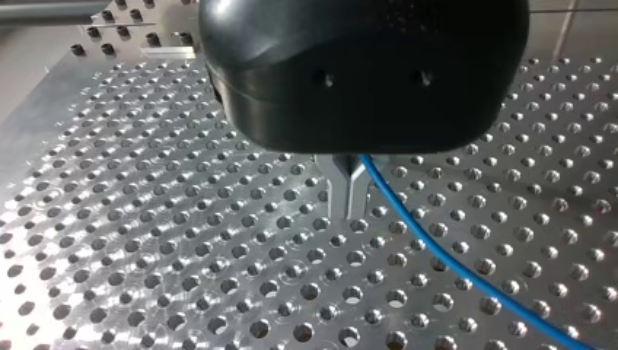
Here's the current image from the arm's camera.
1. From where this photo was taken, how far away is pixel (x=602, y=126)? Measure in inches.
Approximately 10.3 inches.
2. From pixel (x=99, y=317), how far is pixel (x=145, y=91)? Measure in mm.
About 187 millimeters.
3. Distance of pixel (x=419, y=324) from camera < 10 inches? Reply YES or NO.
YES
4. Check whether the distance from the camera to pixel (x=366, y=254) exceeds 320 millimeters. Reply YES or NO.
NO
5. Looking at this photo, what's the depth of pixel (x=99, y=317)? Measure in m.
Roughly 0.215 meters.
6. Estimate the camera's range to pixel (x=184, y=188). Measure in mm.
About 265 millimeters from the camera.
